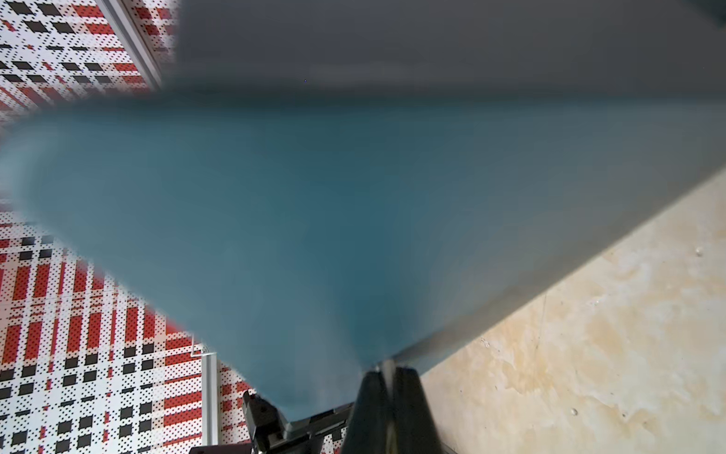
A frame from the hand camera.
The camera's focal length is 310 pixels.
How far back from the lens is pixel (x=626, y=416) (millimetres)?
210 millimetres.
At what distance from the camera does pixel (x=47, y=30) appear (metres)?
0.551 metres.
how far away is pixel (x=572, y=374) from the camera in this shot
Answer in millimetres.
252 millimetres.
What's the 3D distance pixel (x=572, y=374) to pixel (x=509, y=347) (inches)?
3.2 inches.
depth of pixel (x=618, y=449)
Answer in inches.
8.6 inches.
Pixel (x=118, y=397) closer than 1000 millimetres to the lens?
Yes.
